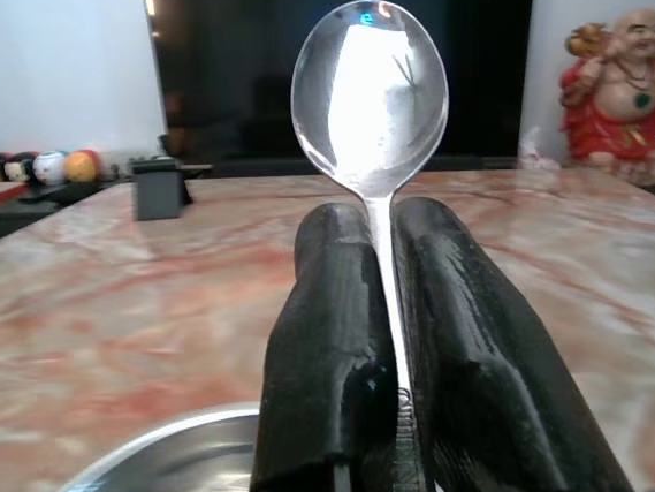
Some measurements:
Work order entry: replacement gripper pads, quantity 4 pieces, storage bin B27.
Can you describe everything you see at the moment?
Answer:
My black gripper fingers are holding a shiny metal spoon upright above a pinkish marbled surface, with the rim of a metal dish at the bottom edge. Behind it are a large dark screen, a small dark box-shaped object and a row of colourful round objects on the left. A smiling, bald figurine in red stands on the right.
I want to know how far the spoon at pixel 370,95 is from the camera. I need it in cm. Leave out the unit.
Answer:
11.7
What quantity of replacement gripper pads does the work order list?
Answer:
The work order lists 4 pieces.
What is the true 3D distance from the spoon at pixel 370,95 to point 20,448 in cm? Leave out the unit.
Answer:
28.6
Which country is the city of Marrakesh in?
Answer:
Morocco
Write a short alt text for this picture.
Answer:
A robot gripper holds up a shiny metal spoon over a marbled surface, with a dark screen behind.
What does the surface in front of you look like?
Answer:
Pinkish, marble-patterned and glossy
